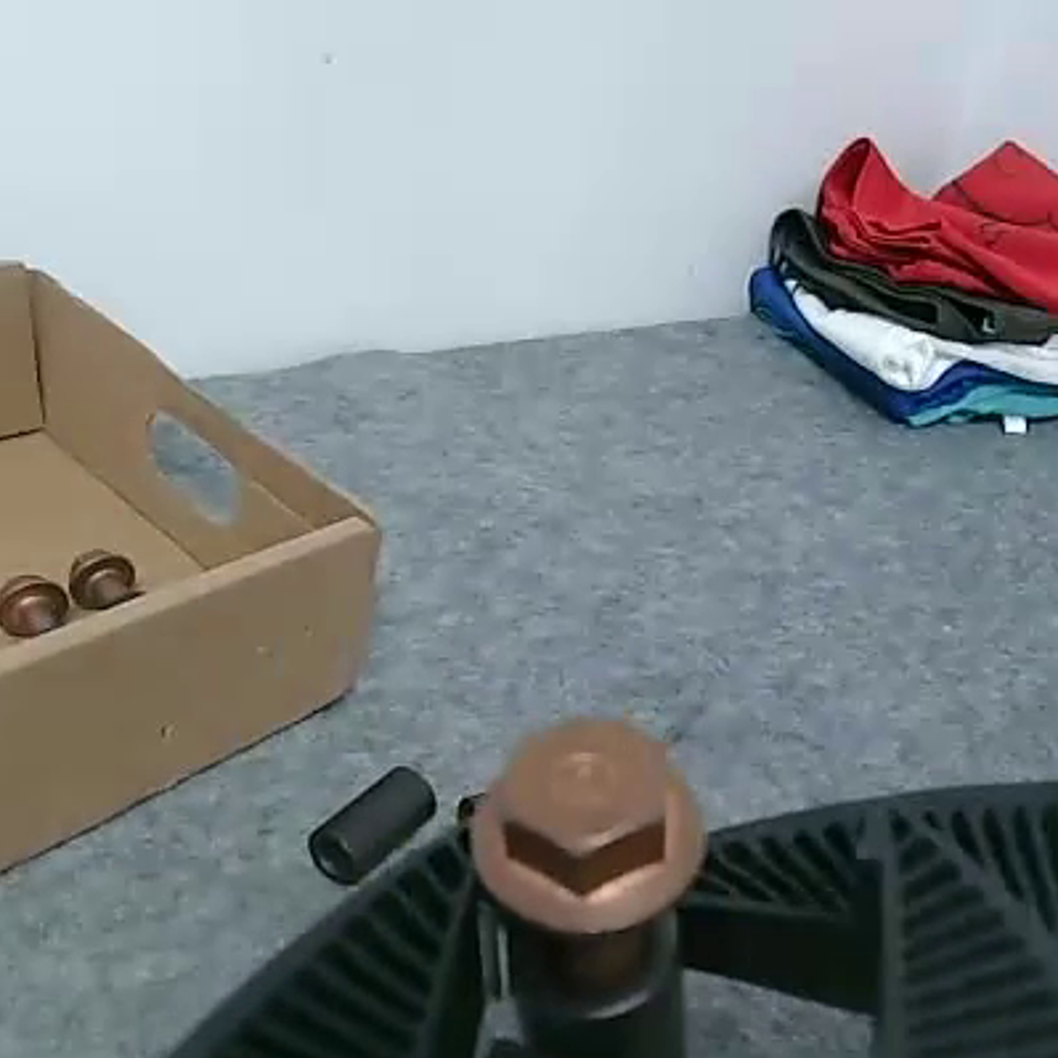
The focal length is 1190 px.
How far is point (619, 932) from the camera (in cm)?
11.1
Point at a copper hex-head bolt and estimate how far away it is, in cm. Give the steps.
Location: (584, 833)
Endpoints: (481, 871), (688, 788)
Size in pixels = √((688 − 481)² + (871 − 788)²) = 223 px
Actual size ≈ 2.0 cm
Depth = focal length × actual size / size in pixels = 1190 × 2.0 / 223 = 10.7 cm
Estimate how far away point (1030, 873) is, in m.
0.14
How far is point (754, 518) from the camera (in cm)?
53.4
